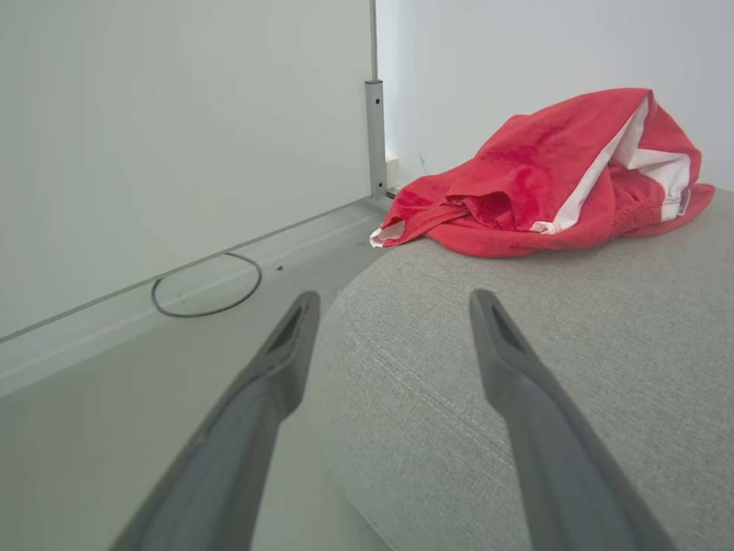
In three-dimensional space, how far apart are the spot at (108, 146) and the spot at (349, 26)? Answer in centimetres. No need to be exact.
57 cm

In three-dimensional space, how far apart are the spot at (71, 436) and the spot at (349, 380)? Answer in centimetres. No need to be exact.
58 cm

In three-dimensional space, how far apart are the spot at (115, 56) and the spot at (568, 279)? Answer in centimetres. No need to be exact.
76 cm

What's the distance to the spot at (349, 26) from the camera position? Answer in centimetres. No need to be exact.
86 cm

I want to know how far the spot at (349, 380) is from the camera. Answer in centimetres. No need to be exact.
29 cm

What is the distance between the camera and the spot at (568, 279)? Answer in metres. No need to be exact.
0.30 m

